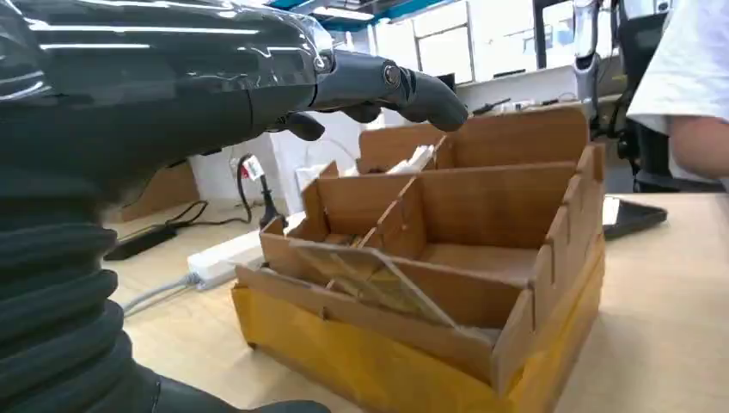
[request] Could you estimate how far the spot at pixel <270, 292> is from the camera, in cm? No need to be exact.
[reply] 23 centimeters
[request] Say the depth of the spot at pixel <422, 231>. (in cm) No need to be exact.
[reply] 27 centimeters
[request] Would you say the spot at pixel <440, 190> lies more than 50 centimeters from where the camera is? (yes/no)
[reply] no
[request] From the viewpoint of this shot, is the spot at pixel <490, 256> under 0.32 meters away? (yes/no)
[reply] yes
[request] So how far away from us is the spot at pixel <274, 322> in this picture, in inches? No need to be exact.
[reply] 10 inches
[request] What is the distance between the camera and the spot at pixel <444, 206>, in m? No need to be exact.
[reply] 0.26 meters
